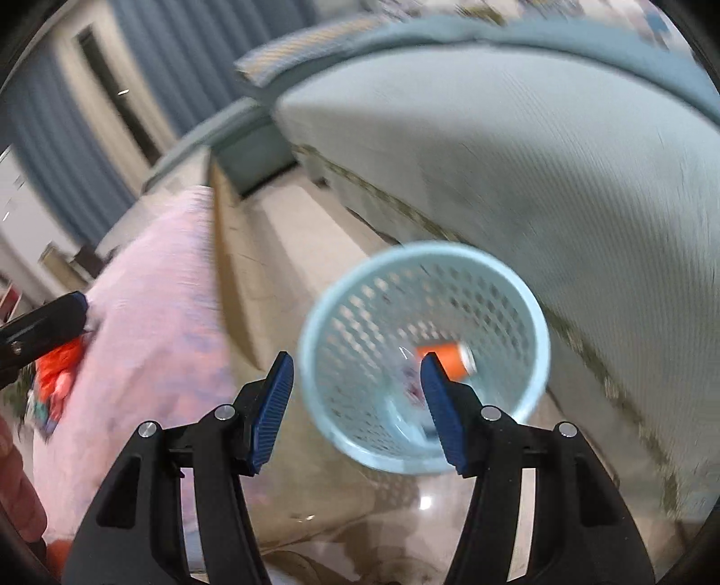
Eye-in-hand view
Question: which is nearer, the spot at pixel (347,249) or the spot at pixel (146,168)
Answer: That would be the spot at pixel (347,249).

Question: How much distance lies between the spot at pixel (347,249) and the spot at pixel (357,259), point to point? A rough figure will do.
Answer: My estimate is 0.06m.

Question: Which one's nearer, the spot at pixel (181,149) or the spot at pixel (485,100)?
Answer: The spot at pixel (485,100) is in front.

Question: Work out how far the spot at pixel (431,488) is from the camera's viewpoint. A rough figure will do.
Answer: Roughly 0.38m.

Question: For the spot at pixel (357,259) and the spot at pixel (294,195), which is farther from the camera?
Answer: My answer is the spot at pixel (294,195).

